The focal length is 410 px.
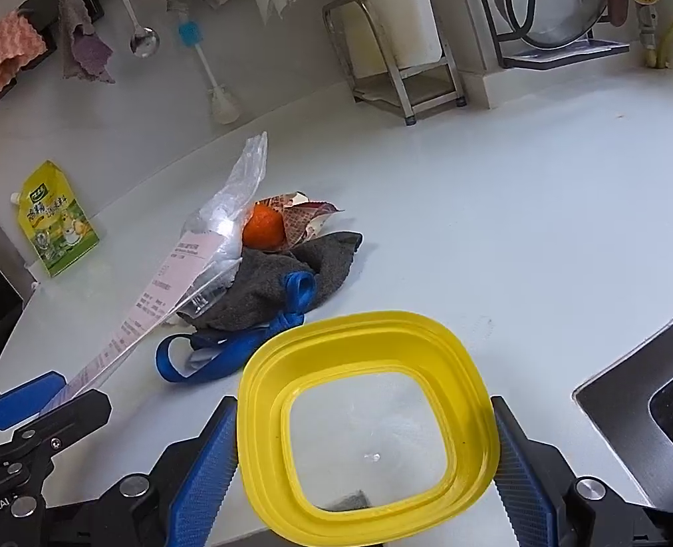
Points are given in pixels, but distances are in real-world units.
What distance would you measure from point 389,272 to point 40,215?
2.102 ft

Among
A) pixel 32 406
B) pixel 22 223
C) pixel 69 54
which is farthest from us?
pixel 22 223

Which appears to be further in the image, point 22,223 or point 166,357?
point 22,223

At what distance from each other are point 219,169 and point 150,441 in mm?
481

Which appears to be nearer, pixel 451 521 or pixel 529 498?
pixel 529 498

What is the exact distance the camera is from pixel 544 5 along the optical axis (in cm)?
33.2

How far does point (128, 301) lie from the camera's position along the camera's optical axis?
37.5 cm

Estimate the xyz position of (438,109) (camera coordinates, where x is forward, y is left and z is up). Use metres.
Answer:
(0.452, -0.118, 0.198)

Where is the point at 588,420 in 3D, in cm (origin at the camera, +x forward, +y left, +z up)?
(13.1, -9.9, -5.6)

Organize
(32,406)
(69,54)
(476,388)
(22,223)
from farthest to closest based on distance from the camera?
(22,223)
(69,54)
(32,406)
(476,388)

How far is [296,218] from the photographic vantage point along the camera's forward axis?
0.974 ft

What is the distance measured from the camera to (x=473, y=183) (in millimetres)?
298

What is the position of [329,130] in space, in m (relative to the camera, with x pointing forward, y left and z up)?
(0.547, 0.011, 0.200)

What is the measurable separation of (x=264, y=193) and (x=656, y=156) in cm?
38.5

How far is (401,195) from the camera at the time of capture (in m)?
0.32

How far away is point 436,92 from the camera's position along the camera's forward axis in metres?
0.44

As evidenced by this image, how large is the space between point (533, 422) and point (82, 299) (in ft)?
1.66

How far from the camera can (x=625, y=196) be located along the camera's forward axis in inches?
8.74

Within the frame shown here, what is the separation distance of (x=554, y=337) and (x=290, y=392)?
0.405ft

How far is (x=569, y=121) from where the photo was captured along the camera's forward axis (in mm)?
332

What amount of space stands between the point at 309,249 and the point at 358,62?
40.3cm

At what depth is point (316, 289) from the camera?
23.8cm

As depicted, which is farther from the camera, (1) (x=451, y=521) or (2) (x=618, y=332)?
(2) (x=618, y=332)
